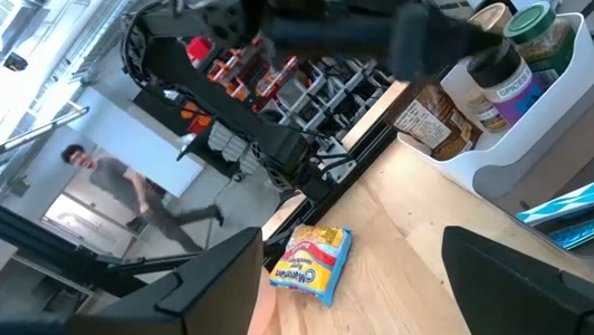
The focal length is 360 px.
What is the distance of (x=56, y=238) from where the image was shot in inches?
24.36

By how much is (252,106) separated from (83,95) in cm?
352.5

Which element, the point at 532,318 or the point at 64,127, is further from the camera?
the point at 64,127

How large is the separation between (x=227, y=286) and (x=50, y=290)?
6059 mm

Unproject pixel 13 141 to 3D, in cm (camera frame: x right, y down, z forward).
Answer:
(-332.6, -30.5, 439.5)

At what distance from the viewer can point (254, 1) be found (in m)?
0.337

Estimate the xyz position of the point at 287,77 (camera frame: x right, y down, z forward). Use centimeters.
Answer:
(-5.5, -55.5, 225.7)

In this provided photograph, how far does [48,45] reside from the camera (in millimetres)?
4022

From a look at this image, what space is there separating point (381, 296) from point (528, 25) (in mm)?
328

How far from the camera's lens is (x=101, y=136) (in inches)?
193.98

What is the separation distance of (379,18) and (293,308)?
1.410ft

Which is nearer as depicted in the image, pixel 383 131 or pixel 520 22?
pixel 520 22

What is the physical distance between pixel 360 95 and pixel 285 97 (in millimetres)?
474

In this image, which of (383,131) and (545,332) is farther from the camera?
(383,131)

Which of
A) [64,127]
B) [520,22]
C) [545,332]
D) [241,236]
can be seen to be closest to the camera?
[545,332]

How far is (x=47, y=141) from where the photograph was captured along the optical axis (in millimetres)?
4696

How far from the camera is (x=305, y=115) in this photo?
90.91 inches

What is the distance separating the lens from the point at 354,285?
0.476 metres

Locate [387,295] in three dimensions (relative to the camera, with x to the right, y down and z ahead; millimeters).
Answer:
(108, 151, 416)

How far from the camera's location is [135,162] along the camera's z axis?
16.620 feet

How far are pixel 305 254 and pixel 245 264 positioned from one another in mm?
470

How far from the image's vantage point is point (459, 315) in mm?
328

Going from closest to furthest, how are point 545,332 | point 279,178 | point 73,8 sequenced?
point 545,332
point 279,178
point 73,8
